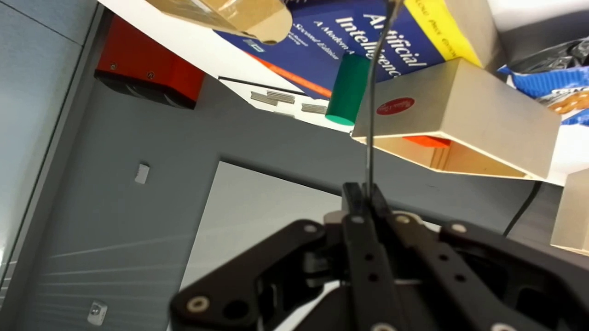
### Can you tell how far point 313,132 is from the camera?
6.5 feet

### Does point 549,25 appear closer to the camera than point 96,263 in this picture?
yes

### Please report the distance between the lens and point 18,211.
7.8 feet

